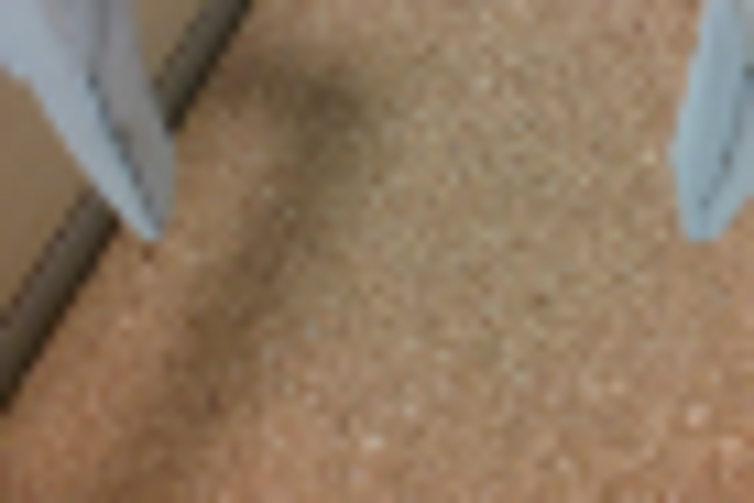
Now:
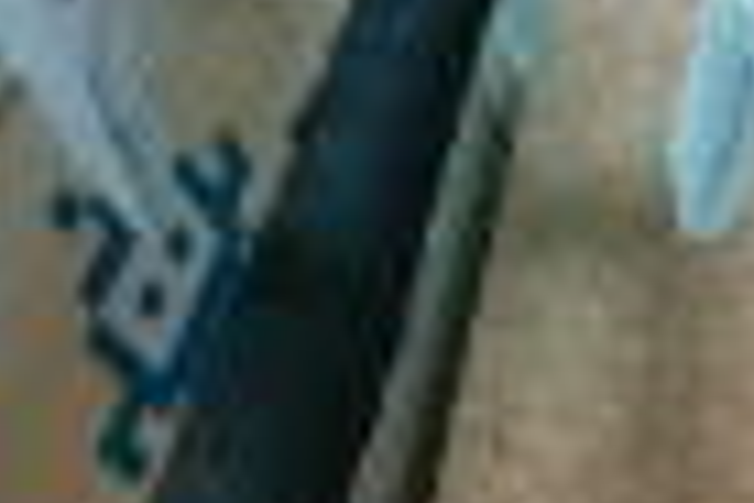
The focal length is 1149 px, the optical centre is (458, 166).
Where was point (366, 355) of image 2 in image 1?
out of view
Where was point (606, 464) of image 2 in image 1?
[214, 276]
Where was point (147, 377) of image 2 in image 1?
out of view
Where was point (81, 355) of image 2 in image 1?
out of view
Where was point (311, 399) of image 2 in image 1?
out of view
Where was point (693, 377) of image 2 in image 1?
[298, 223]
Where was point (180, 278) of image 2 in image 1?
out of view
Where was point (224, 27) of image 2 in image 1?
out of view
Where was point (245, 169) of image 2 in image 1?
out of view
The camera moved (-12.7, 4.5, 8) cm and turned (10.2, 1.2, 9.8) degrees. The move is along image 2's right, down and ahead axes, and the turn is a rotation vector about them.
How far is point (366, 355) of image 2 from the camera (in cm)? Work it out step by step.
Match in image 1: out of view, so can't triangulate
Depth ≈ 19.3 cm
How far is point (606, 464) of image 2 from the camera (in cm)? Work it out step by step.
Match in image 1: (214, 276)
Lens distortion: small
Corrected for the turn = (214, 276) rotated by (-10.2, -1.2, -9.8) degrees = (220, 533)
Shift in x = 220 - 606 = -386 px
Pixels from centre = 220 - 458 = -238 px
Depth = (focal length × move right - pixels from centre × move ahead) / shift = (1149 × (-12.7) - (-238) × 8) / (-386) = (-14592.3 - (-1904)) / (-386) = -12688.3 / (-386) = 32.9 cm
